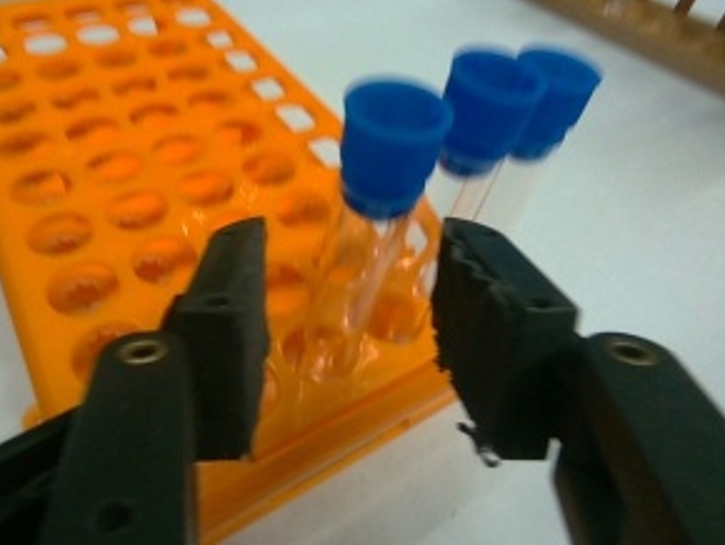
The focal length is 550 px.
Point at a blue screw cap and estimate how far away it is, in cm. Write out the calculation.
Pixel: (573, 76)
Opposite edges: (555, 145), (560, 50)
Size in pixels = √((560 − 555)² + (145 − 50)²) = 95 px
Real size ≈ 1.9 cm
Depth = focal length × real size / size in pixels = 550 × 1.9 / 95 = 11.0 cm
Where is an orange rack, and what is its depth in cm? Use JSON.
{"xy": [146, 136], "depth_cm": 18.9}
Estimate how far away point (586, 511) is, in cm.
6.7
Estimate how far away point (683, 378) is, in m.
0.065
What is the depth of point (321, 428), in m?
0.123
